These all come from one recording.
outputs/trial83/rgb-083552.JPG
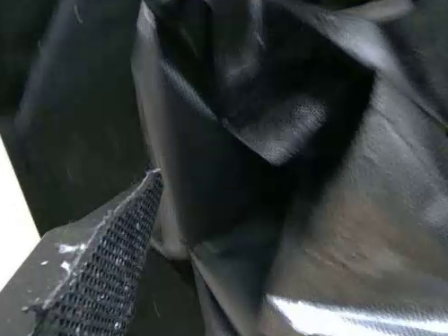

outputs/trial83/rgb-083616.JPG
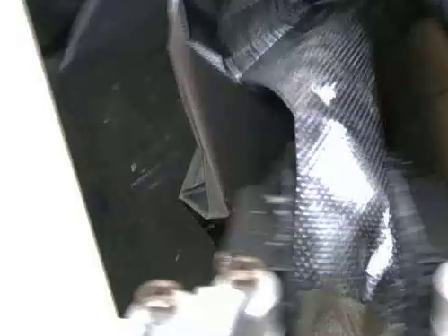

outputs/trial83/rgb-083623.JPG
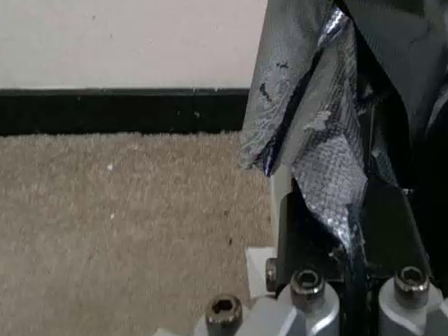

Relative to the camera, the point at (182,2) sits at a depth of 53.3 centimeters.
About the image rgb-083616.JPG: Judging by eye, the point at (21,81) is 29.7 centimeters from the camera.
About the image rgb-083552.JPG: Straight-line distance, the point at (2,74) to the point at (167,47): 18.5 centimeters.
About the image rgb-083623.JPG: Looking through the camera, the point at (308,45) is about 14.2 centimeters away.
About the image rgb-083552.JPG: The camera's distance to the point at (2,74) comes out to 28.3 centimeters.
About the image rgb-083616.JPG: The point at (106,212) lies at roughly 31.8 centimeters from the camera.
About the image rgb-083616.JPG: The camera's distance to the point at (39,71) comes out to 29.8 centimeters.
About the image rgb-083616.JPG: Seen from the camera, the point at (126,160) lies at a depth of 30.8 centimeters.
